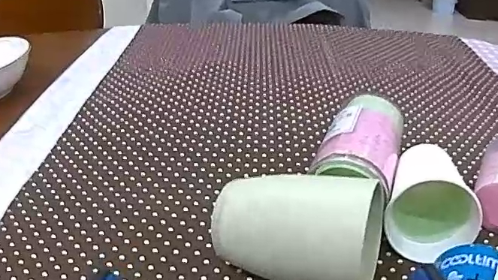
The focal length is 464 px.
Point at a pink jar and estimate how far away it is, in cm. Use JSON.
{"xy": [360, 137], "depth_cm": 36.5}
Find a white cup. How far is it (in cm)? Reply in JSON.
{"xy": [433, 201], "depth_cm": 32.8}
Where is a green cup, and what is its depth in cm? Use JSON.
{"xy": [296, 234], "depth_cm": 27.6}
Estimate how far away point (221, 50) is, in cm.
70.7
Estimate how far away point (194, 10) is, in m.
1.030
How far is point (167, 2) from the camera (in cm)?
102.4
